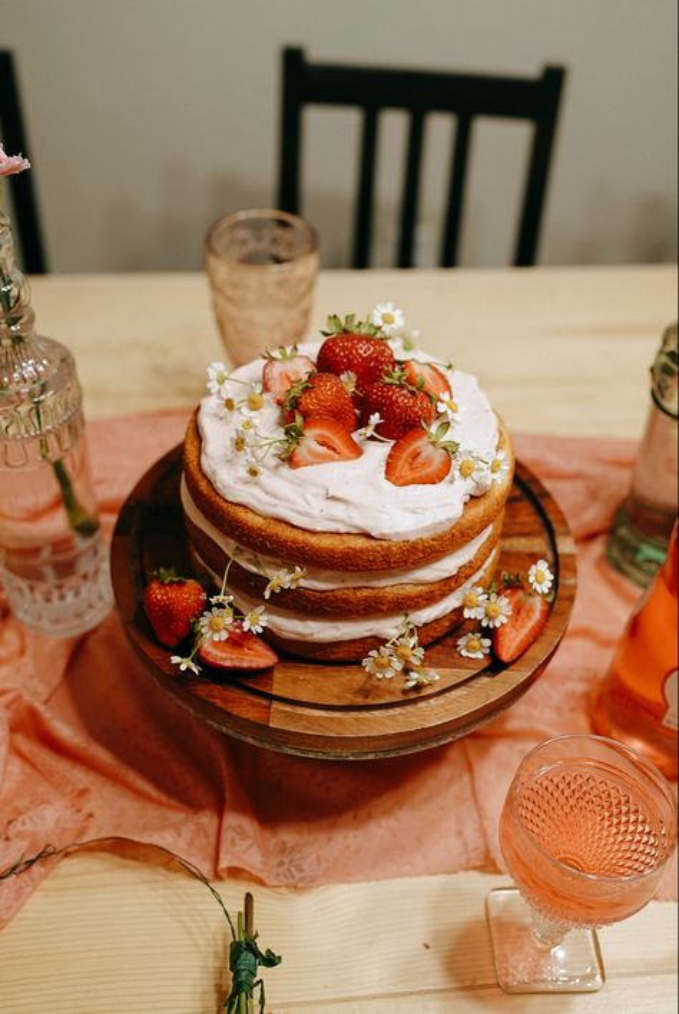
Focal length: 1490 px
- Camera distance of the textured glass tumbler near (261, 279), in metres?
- 1.125m
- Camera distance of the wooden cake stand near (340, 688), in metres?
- 0.860m
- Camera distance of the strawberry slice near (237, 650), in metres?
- 0.862m
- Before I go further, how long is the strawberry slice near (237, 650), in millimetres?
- 47mm
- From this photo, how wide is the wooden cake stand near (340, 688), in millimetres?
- 244mm
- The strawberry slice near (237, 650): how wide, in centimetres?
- 2.7cm
